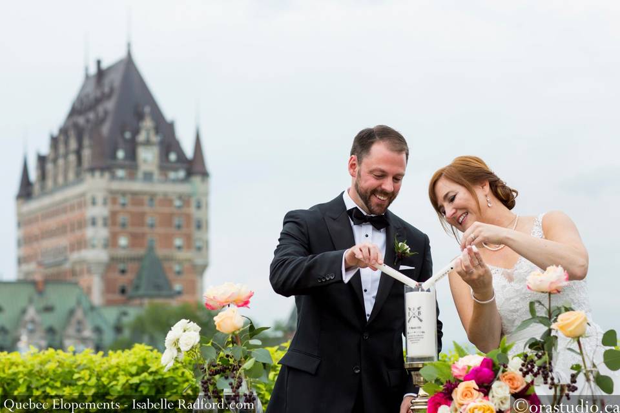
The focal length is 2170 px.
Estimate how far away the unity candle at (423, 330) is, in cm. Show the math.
Endpoints: (420, 288), (421, 363)
Real size ~ 24.5 cm
Size in pixels = sqrt((421 - 420)**2 + (363 - 288)**2) = 75 px
Depth = focal length * real size / size in pixels = 2170 * 24.5 / 75 = 708.9 cm
